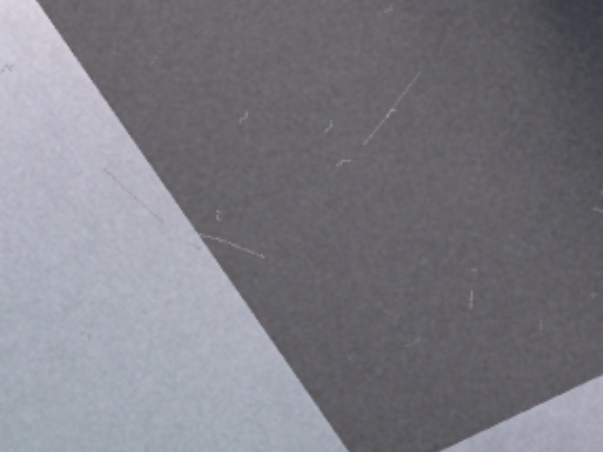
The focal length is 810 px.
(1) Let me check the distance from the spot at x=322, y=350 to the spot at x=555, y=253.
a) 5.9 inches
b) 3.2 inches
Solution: b
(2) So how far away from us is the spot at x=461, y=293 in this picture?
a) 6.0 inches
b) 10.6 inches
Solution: b
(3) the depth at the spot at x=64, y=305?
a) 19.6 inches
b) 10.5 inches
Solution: b
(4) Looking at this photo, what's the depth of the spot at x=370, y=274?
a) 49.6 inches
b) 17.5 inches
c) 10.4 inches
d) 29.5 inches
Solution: c
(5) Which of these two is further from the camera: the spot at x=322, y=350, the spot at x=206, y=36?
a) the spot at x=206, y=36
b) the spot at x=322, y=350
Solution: b
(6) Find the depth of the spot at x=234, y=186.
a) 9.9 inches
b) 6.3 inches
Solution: a
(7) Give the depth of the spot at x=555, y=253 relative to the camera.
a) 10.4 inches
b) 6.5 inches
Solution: a
